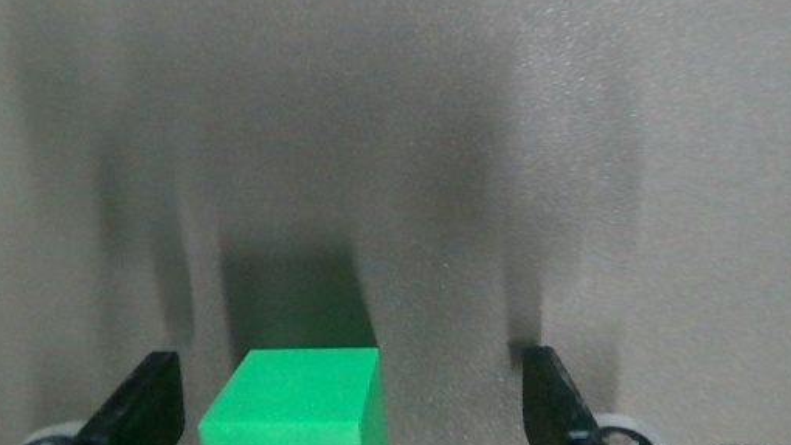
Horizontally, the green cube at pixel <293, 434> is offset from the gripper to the left.
